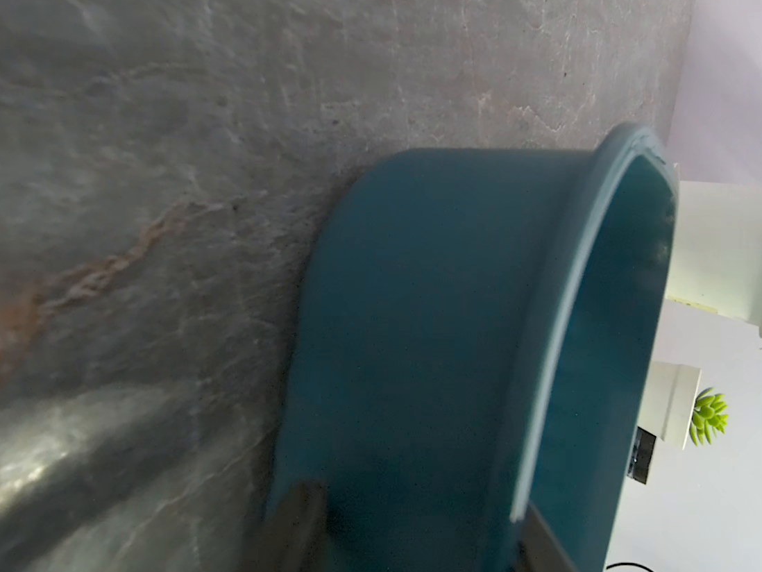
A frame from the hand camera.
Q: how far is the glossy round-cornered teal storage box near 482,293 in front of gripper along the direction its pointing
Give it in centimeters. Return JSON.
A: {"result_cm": 0.8}
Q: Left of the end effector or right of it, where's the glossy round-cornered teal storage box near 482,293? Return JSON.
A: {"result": "right"}
